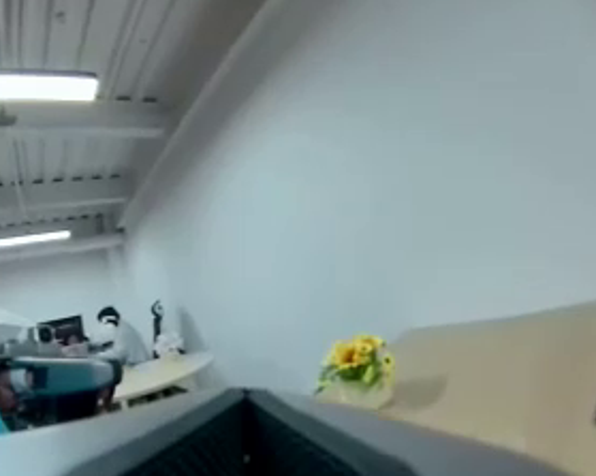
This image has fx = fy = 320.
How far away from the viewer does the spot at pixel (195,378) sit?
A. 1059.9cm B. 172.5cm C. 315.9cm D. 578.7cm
C
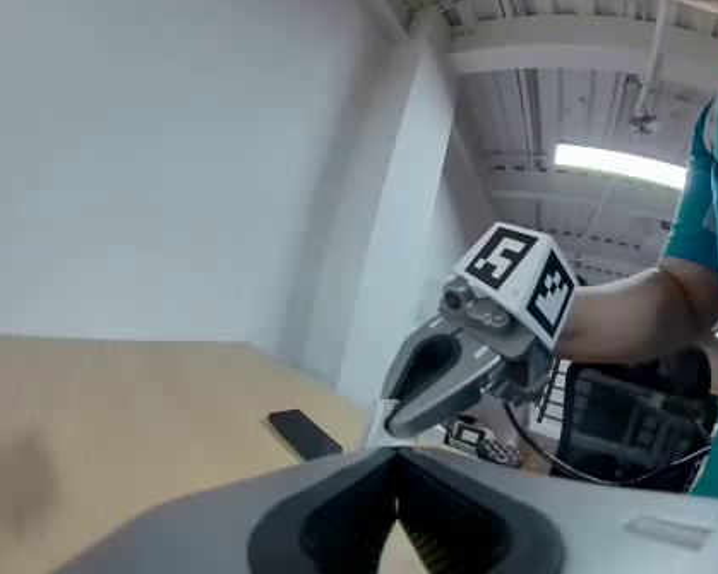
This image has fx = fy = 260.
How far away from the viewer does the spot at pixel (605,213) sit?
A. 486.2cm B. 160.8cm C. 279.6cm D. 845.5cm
C
